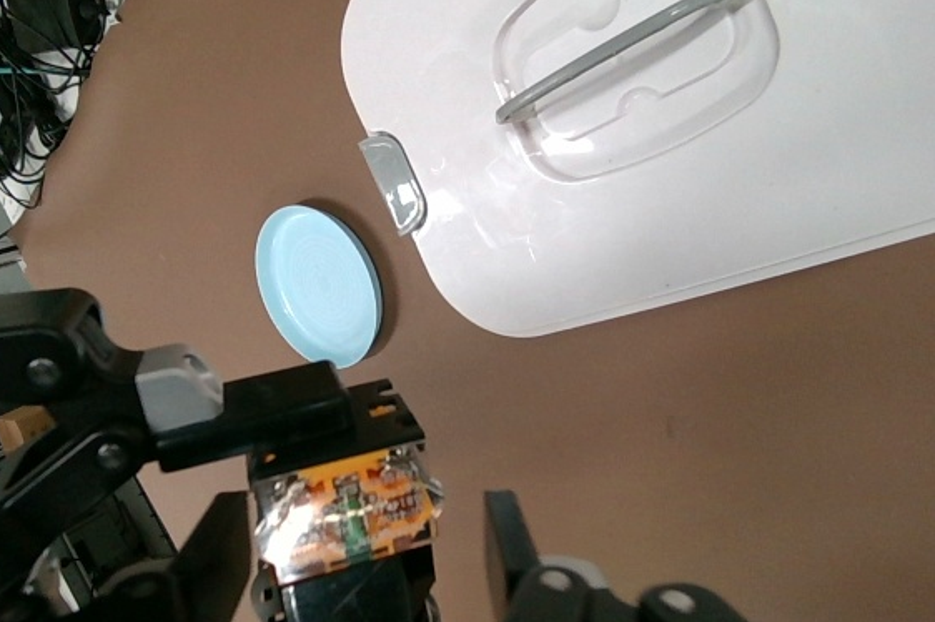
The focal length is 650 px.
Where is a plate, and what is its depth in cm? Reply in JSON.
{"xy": [320, 283], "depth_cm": 70.9}
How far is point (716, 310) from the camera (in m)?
0.460
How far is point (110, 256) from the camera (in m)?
1.008
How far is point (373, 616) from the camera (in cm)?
19.5
